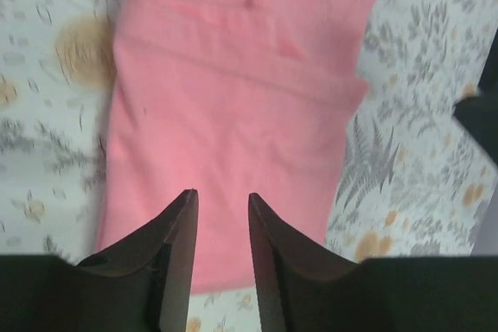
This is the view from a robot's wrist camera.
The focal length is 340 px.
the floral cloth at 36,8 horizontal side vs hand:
left
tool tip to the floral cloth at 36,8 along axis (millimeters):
83
